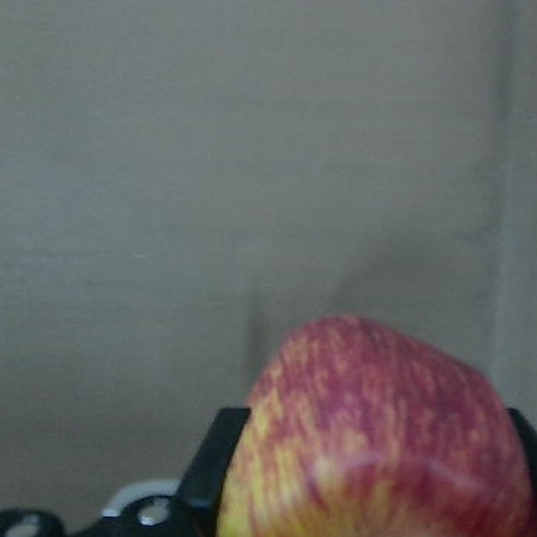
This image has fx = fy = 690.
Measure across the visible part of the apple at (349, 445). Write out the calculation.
Physical size: about 5.4 cm
Endpoints: (238, 445), (521, 445)
Size in pixels = 521 - 238 = 283 px
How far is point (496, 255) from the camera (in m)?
0.209
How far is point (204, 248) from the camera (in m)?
0.204
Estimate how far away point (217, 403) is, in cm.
20.7
